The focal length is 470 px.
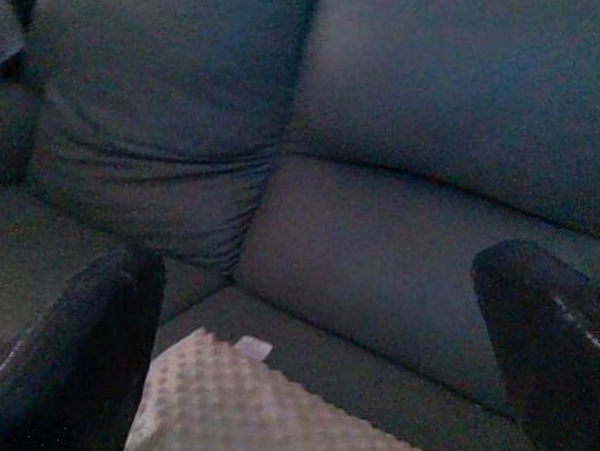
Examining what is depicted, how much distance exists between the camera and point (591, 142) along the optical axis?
1.760 ft

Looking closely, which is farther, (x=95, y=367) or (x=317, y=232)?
(x=317, y=232)

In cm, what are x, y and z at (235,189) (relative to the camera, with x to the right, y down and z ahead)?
(-10.4, -5.7, 75.8)

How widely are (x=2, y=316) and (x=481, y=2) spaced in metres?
0.72

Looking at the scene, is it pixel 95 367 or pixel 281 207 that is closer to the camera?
pixel 95 367

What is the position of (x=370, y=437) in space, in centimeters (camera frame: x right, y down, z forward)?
(6.9, 20.9, 45.9)

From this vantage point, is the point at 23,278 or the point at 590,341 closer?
the point at 590,341

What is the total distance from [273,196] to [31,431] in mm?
695

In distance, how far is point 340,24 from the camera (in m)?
0.64

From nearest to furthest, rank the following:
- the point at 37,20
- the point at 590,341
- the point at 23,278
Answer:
the point at 590,341, the point at 23,278, the point at 37,20

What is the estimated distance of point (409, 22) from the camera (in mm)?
594

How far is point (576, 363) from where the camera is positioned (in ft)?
0.23

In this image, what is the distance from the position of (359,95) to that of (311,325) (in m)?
0.34

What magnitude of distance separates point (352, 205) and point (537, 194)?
0.24 metres

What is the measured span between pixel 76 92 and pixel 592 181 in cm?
79.9

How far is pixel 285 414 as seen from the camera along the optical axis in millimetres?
464

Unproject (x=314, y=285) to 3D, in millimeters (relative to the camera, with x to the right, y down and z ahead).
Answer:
(23, 89, 694)

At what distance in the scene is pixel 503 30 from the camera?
21.67 inches

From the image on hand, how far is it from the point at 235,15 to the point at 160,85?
0.16m

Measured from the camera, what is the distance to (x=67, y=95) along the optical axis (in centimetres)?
83.1

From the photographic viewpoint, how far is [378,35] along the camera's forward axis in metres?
0.61

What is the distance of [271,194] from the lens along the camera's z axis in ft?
2.45

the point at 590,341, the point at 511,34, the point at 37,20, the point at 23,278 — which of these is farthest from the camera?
the point at 37,20
